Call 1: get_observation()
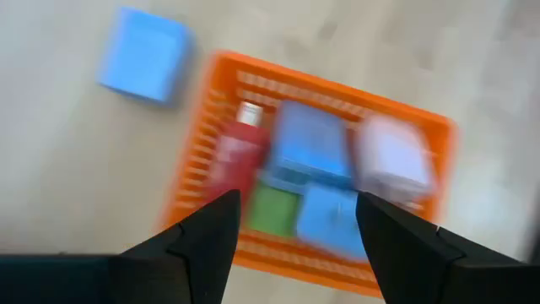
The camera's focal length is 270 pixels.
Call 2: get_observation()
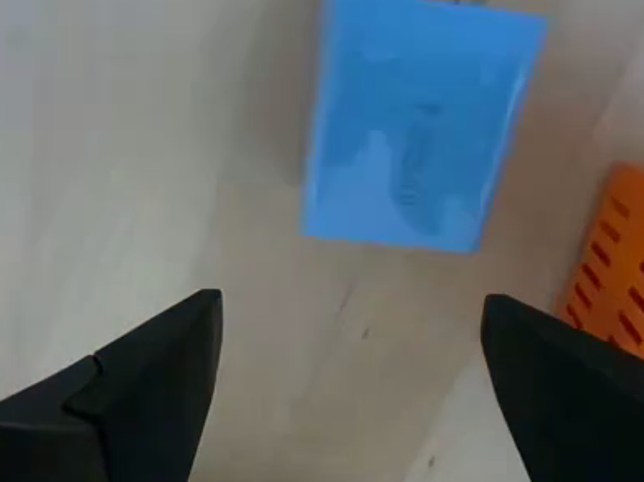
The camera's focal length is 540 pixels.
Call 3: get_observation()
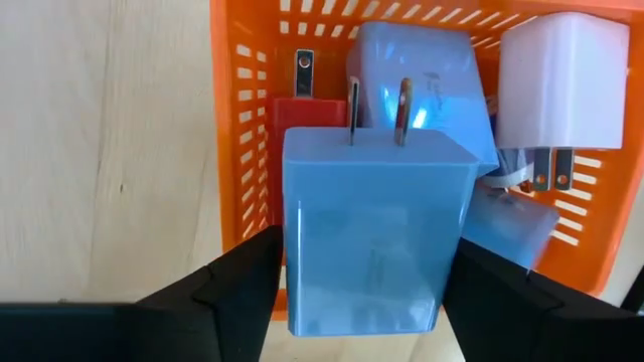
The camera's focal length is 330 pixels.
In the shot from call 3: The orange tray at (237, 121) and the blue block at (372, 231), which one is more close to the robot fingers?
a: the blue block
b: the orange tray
a
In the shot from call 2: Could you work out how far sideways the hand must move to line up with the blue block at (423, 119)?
right: 0.6 inches
